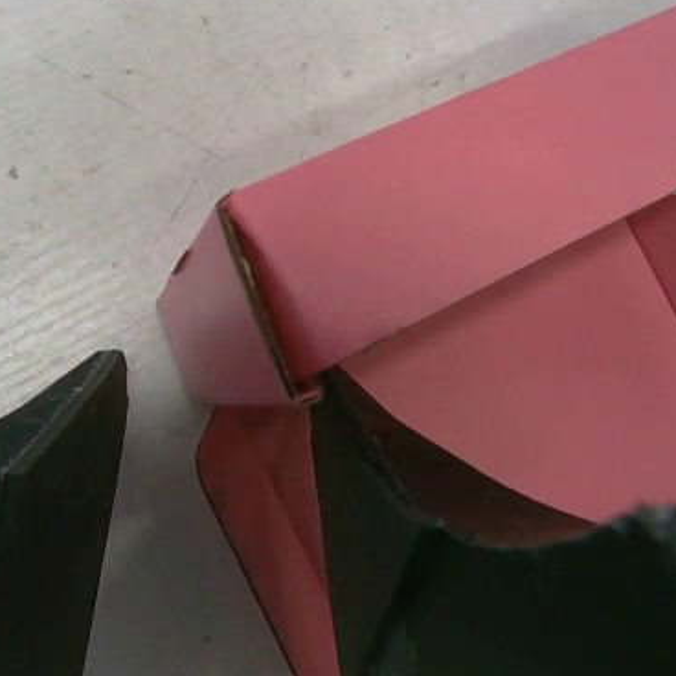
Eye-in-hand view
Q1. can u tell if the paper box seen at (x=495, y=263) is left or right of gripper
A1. right

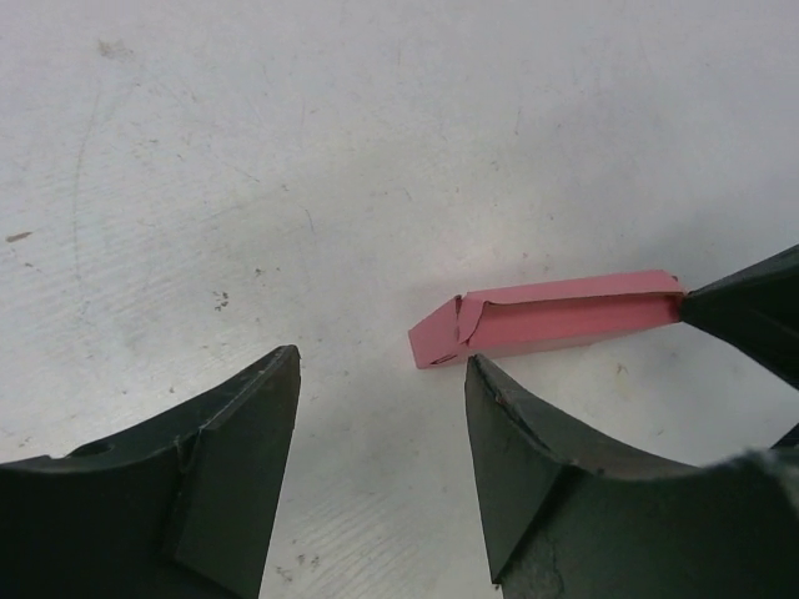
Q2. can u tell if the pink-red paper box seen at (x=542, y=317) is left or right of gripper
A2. right

